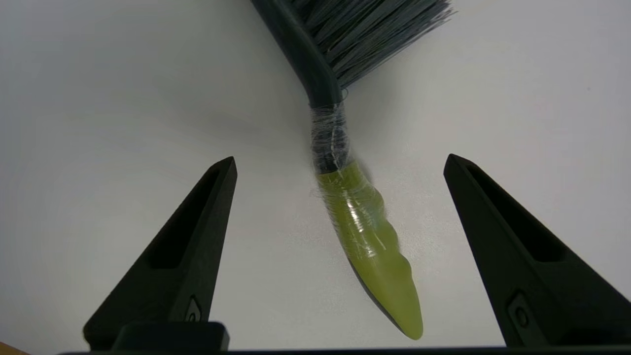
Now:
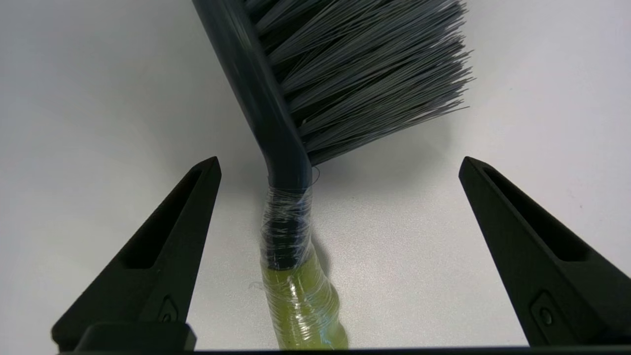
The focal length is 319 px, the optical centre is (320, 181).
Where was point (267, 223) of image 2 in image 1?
[314, 138]
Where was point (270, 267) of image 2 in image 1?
[322, 172]
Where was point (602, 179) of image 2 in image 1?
[608, 61]
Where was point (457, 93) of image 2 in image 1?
[446, 3]
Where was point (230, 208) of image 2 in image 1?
[284, 143]
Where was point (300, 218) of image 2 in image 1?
[339, 128]
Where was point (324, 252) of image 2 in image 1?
[364, 168]
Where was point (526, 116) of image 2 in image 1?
[521, 18]
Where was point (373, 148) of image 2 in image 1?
[389, 73]
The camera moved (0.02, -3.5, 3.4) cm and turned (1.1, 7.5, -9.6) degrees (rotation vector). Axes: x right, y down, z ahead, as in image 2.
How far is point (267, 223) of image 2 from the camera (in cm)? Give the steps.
In image 1: (314, 138)
Lens distortion: small
Without the rotation = (314, 138) rotated by (-1.1, -7.5, 9.6) degrees = (279, 140)
Parallax in y = 140 - 223 = -83 px
Pixels from centre = 140 - 181 = -41 px
Depth = (focal length * move down - pixels from centre * move ahead) / parallax = (319 * (-3.5) - (-41) * 3.4) / (-83) = (-1116.5 - (-139.4)) / (-83) = -977.1 / (-83) = 11.8 cm
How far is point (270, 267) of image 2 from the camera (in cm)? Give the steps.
In image 1: (322, 172)
Lens distortion: small
Without the rotation = (322, 172) rotated by (-1.1, -7.5, 9.6) degrees = (281, 175)
Parallax in y = 175 - 267 = -92 px
Pixels from centre = 175 - 181 = -6 px
Depth = (focal length * move down - pixels from centre * move ahead) / parallax = (319 * (-3.5) - (-6) * 3.4) / (-92) = (-1116.5 - (-20.4)) / (-92) = -1096.1 / (-92) = 11.9 cm
